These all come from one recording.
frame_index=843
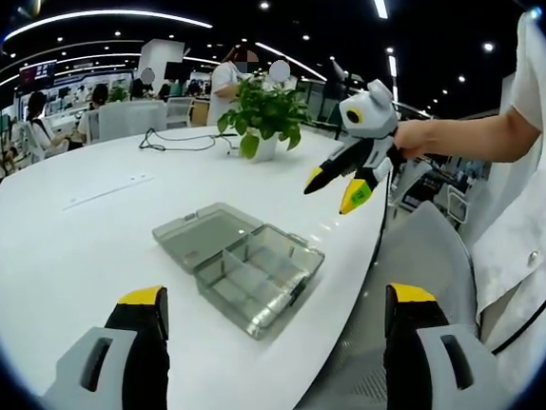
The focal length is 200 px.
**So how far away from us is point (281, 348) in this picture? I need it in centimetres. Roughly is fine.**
approx. 20 cm

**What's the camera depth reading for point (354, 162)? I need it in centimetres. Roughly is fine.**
approx. 30 cm

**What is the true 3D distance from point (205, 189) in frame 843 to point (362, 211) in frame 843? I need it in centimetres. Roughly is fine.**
approx. 45 cm

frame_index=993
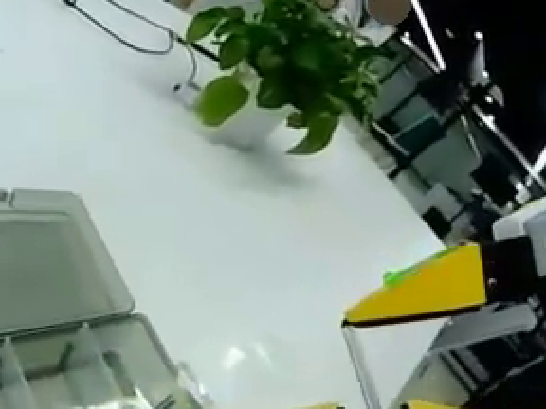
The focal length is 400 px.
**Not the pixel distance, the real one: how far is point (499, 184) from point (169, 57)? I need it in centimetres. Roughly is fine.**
approx. 466 cm

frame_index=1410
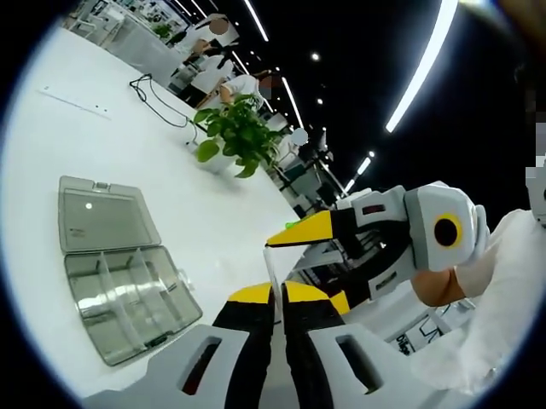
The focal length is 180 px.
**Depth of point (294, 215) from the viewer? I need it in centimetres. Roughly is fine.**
approx. 170 cm

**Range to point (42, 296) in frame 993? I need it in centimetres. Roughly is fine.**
approx. 22 cm

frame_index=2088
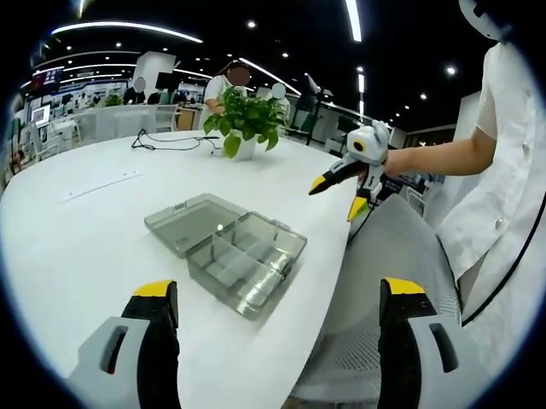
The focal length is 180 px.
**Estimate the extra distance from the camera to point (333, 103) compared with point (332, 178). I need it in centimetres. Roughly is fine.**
approx. 461 cm

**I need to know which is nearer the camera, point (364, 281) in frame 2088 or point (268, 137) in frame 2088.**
point (364, 281) in frame 2088

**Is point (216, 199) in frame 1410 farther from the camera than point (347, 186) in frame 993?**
nope

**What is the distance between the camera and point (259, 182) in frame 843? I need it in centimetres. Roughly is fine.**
approx. 59 cm

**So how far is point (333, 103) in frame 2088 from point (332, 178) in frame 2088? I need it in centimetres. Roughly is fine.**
approx. 586 cm

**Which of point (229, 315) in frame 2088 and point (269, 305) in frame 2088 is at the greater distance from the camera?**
point (269, 305) in frame 2088

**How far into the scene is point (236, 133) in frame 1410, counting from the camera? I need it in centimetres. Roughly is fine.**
approx. 57 cm

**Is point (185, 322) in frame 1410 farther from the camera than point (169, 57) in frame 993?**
nope

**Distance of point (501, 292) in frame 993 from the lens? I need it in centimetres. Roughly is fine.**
approx. 11 cm

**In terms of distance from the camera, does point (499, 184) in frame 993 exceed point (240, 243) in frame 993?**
yep

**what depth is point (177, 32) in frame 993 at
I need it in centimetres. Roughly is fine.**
approx. 94 cm

